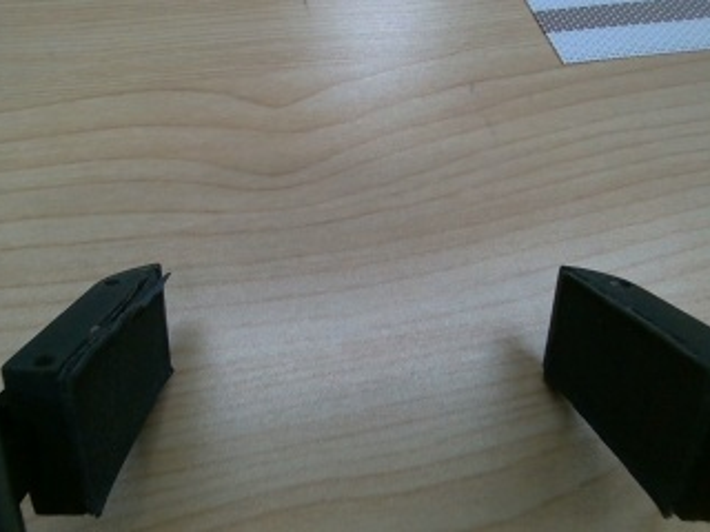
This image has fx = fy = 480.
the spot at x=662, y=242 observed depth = 0.12 meters
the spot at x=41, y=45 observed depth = 0.14 meters
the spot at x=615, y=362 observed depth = 0.08 meters
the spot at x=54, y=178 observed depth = 0.12 meters
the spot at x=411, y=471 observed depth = 0.09 meters
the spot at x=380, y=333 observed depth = 0.11 meters
